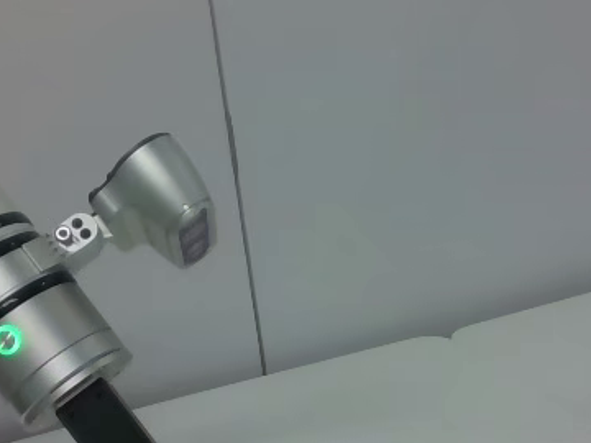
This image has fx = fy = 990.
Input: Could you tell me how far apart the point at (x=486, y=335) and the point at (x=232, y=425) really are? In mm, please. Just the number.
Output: 254
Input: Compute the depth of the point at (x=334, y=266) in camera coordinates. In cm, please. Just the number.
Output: 86.8
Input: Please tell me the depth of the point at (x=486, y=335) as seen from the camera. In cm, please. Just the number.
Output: 87.6
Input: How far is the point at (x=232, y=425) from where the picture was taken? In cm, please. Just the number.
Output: 76.1
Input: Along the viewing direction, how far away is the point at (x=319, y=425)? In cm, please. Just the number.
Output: 74.1
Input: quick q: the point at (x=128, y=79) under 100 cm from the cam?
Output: yes
